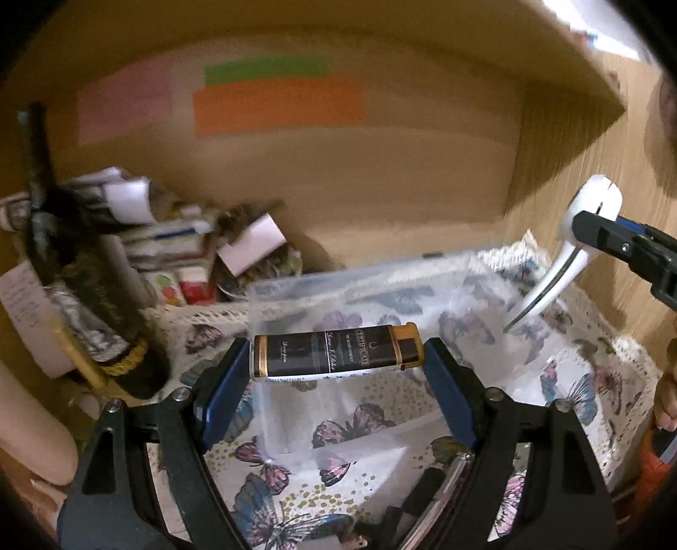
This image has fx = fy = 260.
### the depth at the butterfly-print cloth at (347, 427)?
19.1 centimetres

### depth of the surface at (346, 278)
25.9 centimetres

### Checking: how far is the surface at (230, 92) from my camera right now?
22.4 centimetres

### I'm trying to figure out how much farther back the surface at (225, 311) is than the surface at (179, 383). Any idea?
5.7 centimetres

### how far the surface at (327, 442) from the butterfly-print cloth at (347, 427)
2.1 centimetres

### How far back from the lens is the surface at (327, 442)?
17.9 centimetres

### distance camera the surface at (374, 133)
30.3 centimetres

